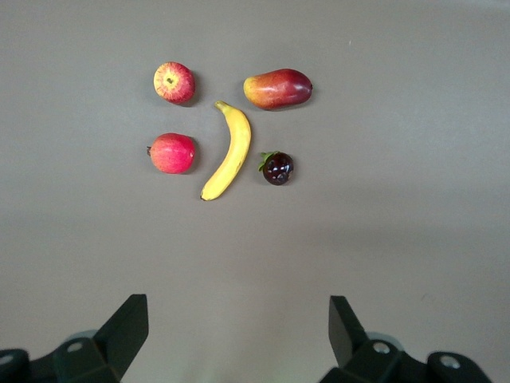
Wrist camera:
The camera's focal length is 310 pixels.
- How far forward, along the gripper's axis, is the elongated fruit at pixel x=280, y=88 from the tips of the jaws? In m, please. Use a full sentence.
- Moving straight along its axis, the tool tip reaches the level of the elongated fruit at pixel x=280, y=88 after 0.386 m.
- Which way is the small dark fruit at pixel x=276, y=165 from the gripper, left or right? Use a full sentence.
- The small dark fruit at pixel x=276, y=165 is positioned to the gripper's right.
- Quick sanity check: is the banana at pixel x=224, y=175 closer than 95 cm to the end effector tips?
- Yes
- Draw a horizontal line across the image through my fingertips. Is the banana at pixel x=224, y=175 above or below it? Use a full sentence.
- In the image, the banana at pixel x=224, y=175 is above the fingertips.
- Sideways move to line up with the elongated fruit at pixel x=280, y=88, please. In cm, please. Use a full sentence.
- The lateral shift required before the jaws line up with the elongated fruit at pixel x=280, y=88 is 5.0 cm to the right.
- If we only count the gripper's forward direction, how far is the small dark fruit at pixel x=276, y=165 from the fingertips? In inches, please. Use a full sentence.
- Ignoring sideways offset, the small dark fruit at pixel x=276, y=165 is ahead of the fingertips along the tool axis by 15.8 in.
